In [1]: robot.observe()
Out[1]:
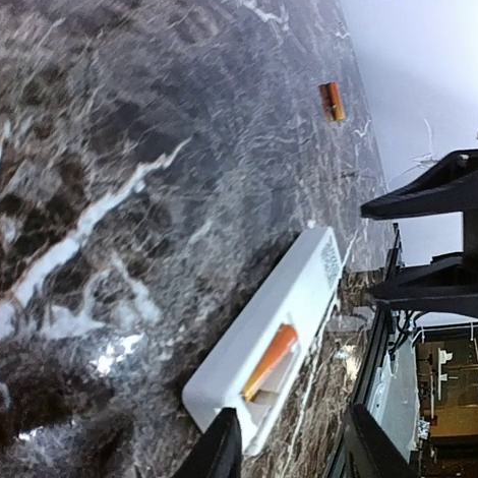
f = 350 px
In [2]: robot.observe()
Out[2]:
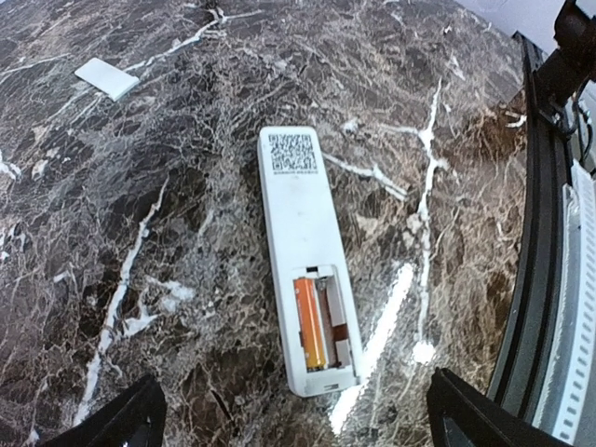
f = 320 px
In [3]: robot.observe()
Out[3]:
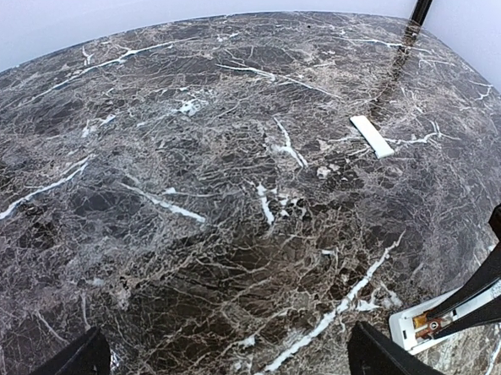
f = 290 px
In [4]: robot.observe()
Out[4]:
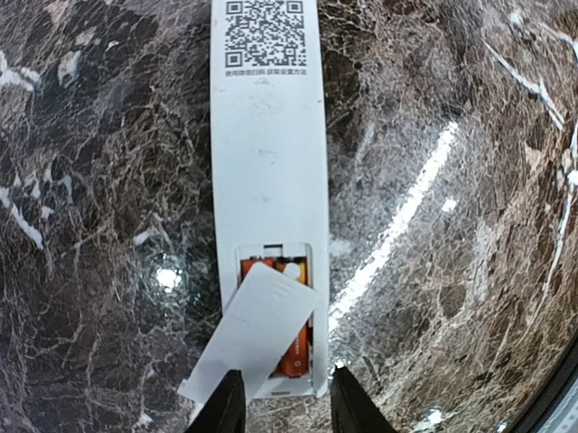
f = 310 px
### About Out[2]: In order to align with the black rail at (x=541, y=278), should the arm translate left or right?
right

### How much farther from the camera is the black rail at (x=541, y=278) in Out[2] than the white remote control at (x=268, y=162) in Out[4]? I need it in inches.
4.4

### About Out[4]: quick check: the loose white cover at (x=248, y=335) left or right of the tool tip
left

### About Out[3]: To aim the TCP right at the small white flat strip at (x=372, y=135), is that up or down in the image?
up

